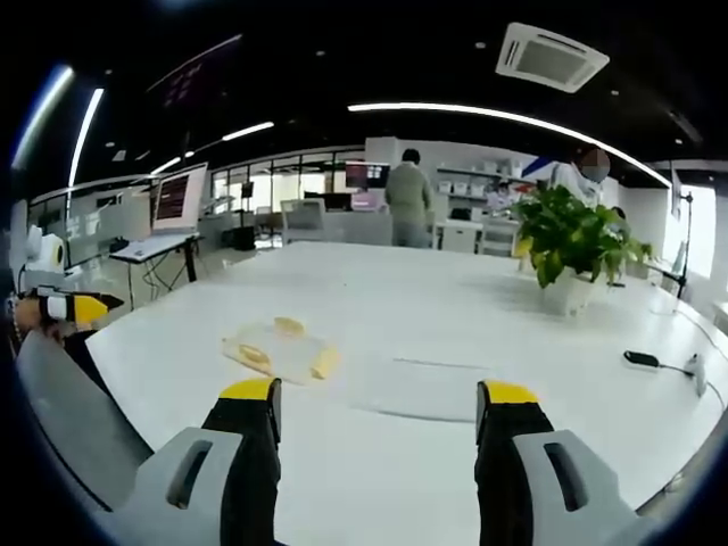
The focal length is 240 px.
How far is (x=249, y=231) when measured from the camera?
4.393 m

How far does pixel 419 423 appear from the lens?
232 millimetres

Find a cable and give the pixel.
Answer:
(644,361)

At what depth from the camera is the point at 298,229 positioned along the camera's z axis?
2.242 m

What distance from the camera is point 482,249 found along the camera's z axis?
9.497 feet

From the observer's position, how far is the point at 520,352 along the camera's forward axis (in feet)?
1.155

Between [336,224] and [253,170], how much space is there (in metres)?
5.284

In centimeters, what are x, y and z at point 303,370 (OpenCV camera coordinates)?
(-9.9, 13.3, 31.5)

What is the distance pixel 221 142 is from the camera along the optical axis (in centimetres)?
455.5

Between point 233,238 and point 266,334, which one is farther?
point 233,238

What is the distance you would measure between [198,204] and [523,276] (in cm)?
118.9

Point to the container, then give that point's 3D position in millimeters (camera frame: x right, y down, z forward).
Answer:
(280, 348), at (-151, 117, 360)

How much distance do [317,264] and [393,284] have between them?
32.7cm

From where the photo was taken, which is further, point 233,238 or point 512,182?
point 512,182

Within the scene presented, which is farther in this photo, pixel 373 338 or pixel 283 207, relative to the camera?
pixel 283 207

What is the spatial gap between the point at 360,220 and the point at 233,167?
5788mm

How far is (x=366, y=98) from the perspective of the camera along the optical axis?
355.2 centimetres

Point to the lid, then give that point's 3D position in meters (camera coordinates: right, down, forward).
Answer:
(415, 390), at (0.056, 0.149, 0.286)

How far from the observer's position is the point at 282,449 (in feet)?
0.612

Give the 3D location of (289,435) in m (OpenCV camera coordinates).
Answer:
(-0.090, 0.170, 0.206)
